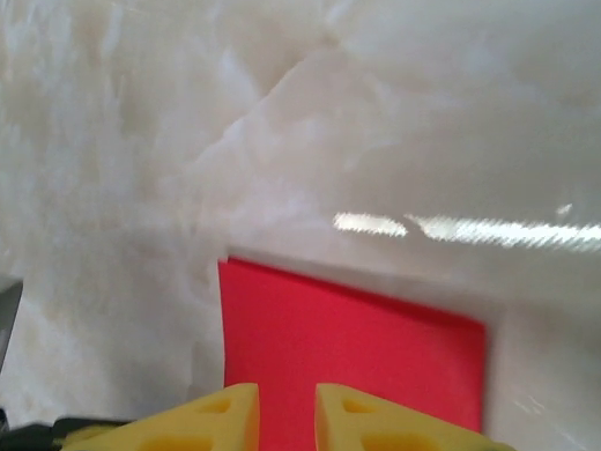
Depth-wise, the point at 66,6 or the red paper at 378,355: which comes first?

red paper at 378,355

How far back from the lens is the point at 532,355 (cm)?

10.4

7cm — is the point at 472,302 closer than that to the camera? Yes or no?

no

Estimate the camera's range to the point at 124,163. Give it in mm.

205

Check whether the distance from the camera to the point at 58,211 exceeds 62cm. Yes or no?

no

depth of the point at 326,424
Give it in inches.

2.9

